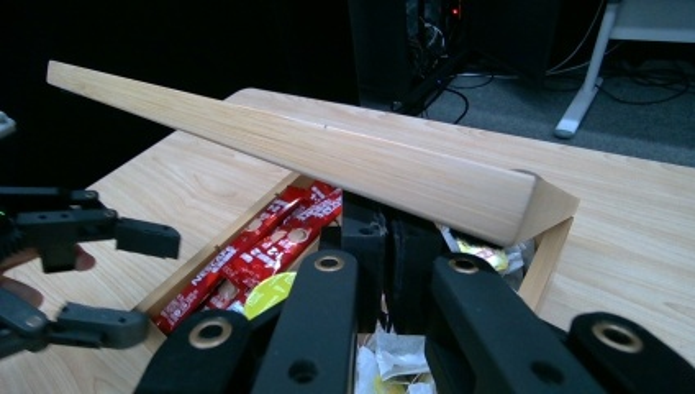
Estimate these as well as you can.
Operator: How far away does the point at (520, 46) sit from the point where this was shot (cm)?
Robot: That's 151.2 centimeters.
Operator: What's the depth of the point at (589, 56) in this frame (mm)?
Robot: Maybe 1662 millimeters.
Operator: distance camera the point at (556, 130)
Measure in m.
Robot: Depth: 1.402 meters.
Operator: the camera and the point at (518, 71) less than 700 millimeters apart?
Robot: No
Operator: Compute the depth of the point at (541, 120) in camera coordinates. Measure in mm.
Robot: It's 1516 millimeters away.
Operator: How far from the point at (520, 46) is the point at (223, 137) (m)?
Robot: They're about 1.718 meters apart.
